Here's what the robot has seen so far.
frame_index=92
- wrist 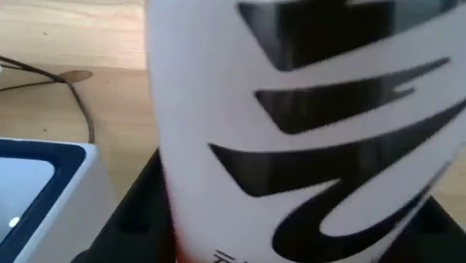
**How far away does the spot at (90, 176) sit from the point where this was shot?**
approx. 16.1 cm

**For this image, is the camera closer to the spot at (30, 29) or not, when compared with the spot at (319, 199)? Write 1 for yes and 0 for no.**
0

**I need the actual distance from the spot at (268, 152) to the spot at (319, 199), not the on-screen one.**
approx. 1.4 cm

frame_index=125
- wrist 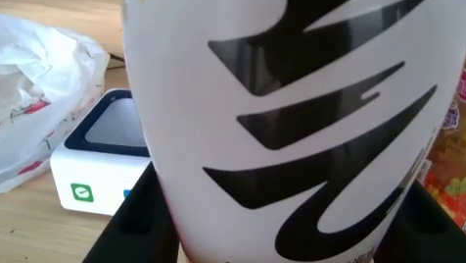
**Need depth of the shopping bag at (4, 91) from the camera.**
approx. 47.4 cm

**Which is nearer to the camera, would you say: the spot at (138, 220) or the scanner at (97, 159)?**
the spot at (138, 220)

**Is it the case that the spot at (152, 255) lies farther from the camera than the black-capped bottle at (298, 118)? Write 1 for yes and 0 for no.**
1

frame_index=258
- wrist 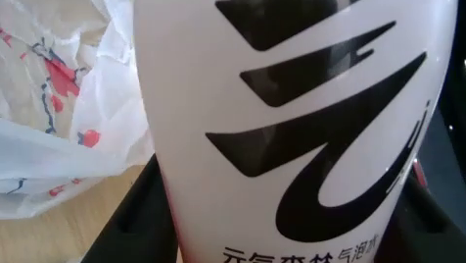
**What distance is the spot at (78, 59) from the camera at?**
approx. 31.9 cm

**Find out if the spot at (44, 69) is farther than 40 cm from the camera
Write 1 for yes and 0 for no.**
0

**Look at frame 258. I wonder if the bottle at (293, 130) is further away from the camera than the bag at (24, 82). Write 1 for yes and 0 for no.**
0

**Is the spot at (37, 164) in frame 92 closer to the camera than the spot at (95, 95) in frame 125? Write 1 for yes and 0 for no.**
1

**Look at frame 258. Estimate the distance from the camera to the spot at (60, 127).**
approx. 27.2 cm

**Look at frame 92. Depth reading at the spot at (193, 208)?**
approx. 7.2 cm

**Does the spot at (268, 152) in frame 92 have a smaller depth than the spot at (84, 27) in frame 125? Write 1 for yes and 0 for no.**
1

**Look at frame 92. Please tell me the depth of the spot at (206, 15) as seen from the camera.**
approx. 4.9 cm

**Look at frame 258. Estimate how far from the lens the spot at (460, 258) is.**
approx. 6.9 cm

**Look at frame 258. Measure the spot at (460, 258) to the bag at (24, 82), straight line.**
approx. 28.9 cm

